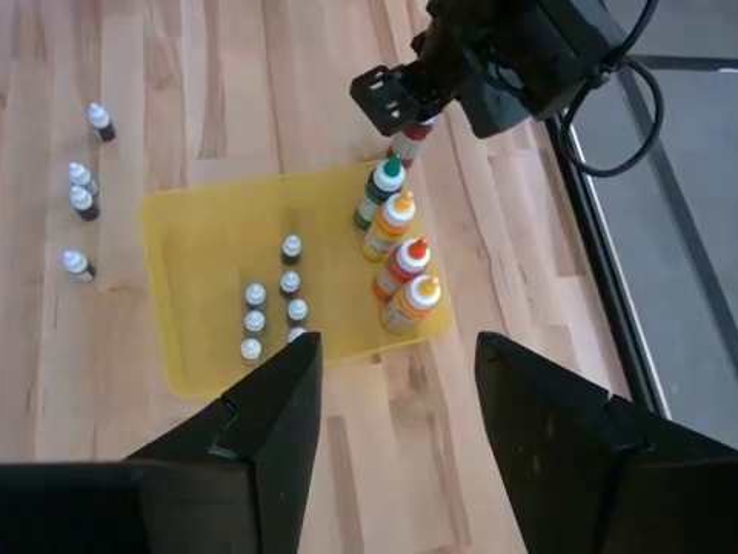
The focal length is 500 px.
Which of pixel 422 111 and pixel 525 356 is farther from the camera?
pixel 422 111

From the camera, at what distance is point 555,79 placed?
32.9 centimetres

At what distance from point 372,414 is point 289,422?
0.42m

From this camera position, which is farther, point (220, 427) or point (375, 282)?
point (375, 282)

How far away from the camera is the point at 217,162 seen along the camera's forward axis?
21.23 inches

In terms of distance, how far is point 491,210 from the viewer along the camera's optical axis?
1.952ft

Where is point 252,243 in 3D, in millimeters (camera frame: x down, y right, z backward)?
(-34, -120, -516)

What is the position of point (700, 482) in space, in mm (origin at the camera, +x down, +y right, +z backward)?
(21, 33, -51)

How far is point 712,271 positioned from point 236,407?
2084 millimetres

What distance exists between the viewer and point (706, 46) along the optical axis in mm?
2188

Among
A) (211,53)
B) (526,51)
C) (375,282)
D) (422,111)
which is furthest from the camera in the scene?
(211,53)

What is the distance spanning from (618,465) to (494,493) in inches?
18.41

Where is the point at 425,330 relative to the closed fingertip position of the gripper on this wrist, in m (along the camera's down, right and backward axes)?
(0.034, 0.047, -0.388)

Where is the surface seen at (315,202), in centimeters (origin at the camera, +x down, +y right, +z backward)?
(-8.2, -5.8, -54.9)

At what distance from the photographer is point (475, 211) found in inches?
23.20

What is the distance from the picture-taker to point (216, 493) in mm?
47

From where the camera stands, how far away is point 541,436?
0.08 m

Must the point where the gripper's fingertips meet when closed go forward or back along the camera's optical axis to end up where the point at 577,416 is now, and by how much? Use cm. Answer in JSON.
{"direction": "back", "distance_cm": 3.8}

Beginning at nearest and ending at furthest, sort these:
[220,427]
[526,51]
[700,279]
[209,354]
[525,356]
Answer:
1. [220,427]
2. [525,356]
3. [526,51]
4. [209,354]
5. [700,279]

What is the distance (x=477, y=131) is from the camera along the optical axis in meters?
0.43

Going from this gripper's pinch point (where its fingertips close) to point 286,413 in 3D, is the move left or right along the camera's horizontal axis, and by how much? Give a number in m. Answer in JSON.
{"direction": "left", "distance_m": 0.020}

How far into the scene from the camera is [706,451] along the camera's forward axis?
61 millimetres

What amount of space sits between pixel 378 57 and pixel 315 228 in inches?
10.22

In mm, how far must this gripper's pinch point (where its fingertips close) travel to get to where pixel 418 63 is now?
382

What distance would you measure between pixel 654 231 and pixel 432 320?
1590 millimetres

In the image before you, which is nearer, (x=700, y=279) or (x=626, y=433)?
(x=626, y=433)

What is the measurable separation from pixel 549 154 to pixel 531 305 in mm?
212
